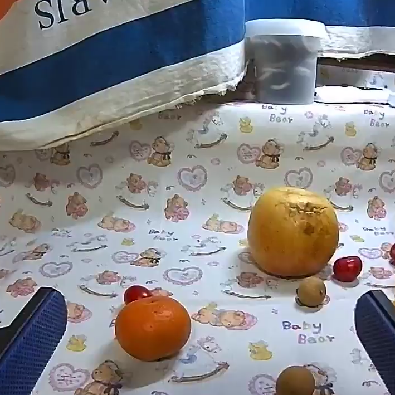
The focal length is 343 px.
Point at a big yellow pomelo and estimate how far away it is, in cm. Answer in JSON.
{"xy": [292, 230], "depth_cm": 27.7}
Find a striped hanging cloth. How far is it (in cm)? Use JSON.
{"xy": [76, 4], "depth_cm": 32.5}
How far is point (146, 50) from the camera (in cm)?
34.2
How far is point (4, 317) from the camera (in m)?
0.236
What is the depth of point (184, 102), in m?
0.364
